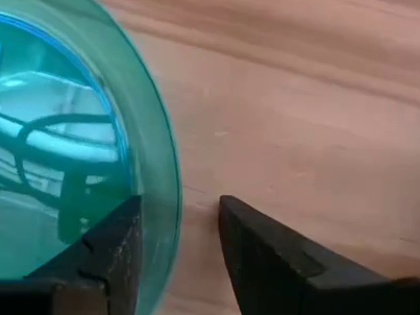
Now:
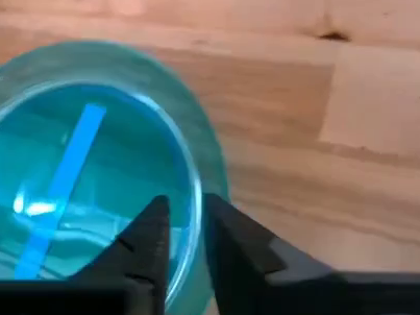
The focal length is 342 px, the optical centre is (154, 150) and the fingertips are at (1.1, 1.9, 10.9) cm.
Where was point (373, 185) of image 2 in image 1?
[409, 38]
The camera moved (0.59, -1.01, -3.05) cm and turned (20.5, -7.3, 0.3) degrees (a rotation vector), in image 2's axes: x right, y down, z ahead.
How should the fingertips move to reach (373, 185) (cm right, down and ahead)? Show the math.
In image 1: (409, 38)
Lens distortion: small
Corrected for the turn = (409, 38) rotated by (-20.5, 7.3, -0.3) degrees = (467, 158)
Shift in x = 467 − 373 = 94 px
Pixels from centre = 467 − 154 = 313 px
Depth = (focal length × move right − pixels from centre × move ahead) ÷ shift = (342 × 0.59 − 313 × (-3.05)) ÷ 94 = (201.78 − (-954.65)) ÷ 94 = 1156.43 ÷ 94 = 12.3 cm
Right of the camera = (x − centre x) × depth ÷ focal length = (373 − 154) × 12.3 ÷ 342 = 7.9 cm
Down from the camera = (y − centre y) × depth ÷ focal length = (185 − 150) × 12.3 ÷ 342 = 1.3 cm
Offset = (right, down, depth) − fingertips = (7.9, 1.3, 12.3) − (1.1, 1.9, 10.9) = (6.8, -0.6, 1.4) cm
Is that point where the fingertips would close? no
